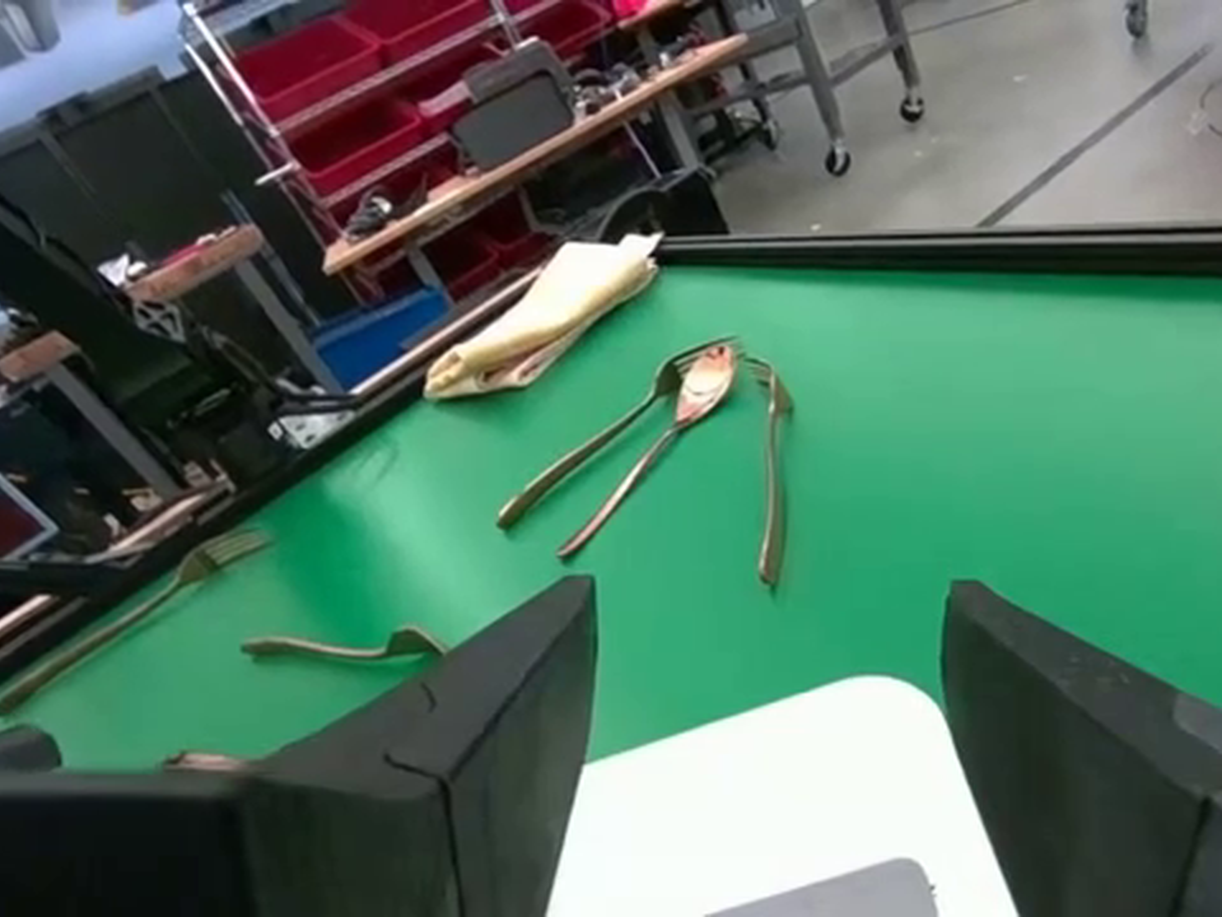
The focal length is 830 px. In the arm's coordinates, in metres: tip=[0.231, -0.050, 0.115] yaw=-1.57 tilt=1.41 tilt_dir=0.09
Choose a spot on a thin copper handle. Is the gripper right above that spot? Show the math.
Thin copper handle: at (668, 436)
Spot straight below the gripper: below the image
Offset right in the image ≈ -0.091 m
Offset up in the image ≈ 0.312 m
Image right, in the arm's axes = (cos(yaw), sin(yaw)) = (cos(-1.57), sin(-1.57)) = (0.001, -1.000)
Image up, in the arm's axes = (-sin(yaw), cos(yaw)) = (1.000, 0.001)
Move = offset right × image right + offset up × image up = -0.091 × (0.001, -1.000) + 0.312 × (1.000, 0.001) = (0.312, 0.091) m
New position = tip + move = (0.231, -0.050) + (0.312, 0.091) = (0.543, 0.041) m
Length of the move = √(0.312² + 0.091²) = 0.325 m
Lined up (within 0.02 m)? 0.325 ≥ 0.02, so no
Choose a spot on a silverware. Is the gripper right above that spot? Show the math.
Silverware: at (668, 380)
Spot straight below the gripper: below the image
Offset right in the image ≈ -0.088 m
Offset up in the image ≈ 0.366 m
Image right, in the arm's axes = (cos(yaw), sin(yaw)) = (cos(-1.57), sin(-1.57)) = (0.001, -1.000)
Image up, in the arm's axes = (-sin(yaw), cos(yaw)) = (1.000, 0.001)
Move = offset right × image right + offset up × image up = -0.088 × (0.001, -1.000) + 0.366 × (1.000, 0.001) = (0.366, 0.088) m
New position = tip + move = (0.231, -0.050) + (0.366, 0.088) = (0.597, 0.038) m
Length of the move = √(0.366² + 0.088²) = 0.376 m
Lined up (within 0.02 m)? 0.376 ≥ 0.02, so no
